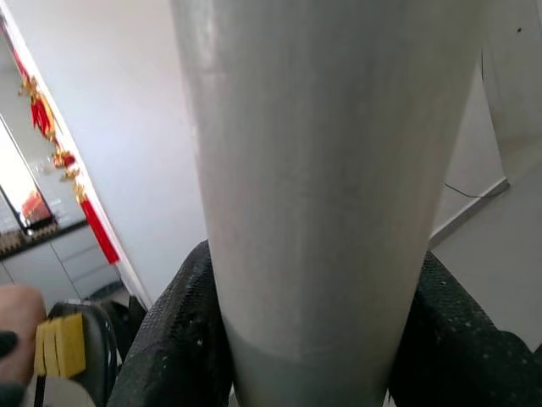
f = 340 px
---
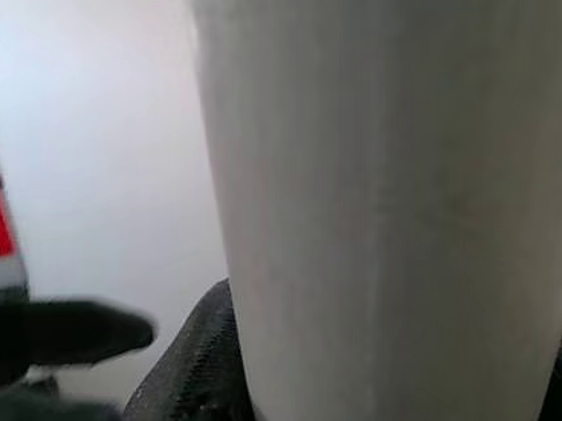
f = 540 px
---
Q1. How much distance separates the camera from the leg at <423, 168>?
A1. about 5 centimetres

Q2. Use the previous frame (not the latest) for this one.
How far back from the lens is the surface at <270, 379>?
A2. about 6 centimetres

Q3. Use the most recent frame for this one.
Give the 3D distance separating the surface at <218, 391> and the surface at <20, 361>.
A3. about 19 centimetres

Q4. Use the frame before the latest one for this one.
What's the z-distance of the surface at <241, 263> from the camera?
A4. about 6 centimetres

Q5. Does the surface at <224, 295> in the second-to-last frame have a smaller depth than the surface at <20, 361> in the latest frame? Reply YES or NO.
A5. YES

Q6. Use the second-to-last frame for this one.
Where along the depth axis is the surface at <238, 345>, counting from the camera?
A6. about 6 centimetres

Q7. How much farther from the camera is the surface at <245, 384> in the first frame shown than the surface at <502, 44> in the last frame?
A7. 2 centimetres

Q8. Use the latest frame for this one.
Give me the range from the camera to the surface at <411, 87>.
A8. about 5 centimetres

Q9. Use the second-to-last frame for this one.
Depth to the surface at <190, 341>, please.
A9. about 6 centimetres

